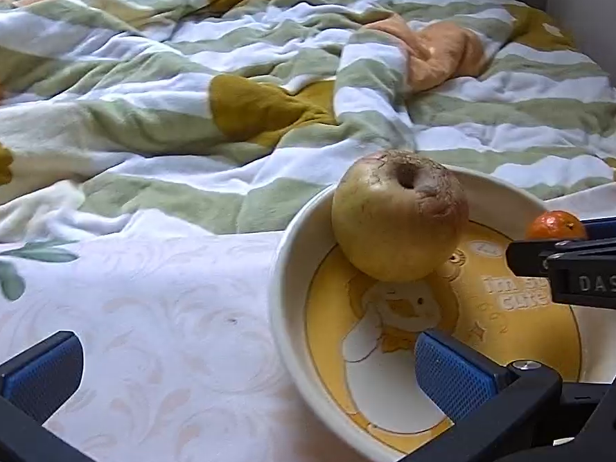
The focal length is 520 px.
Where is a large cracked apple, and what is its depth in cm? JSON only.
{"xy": [399, 207], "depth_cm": 23.8}
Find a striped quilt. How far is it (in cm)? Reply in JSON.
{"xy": [152, 95], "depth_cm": 66.6}
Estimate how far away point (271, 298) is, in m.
0.239
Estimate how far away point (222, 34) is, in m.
0.890
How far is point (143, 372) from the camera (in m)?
0.249
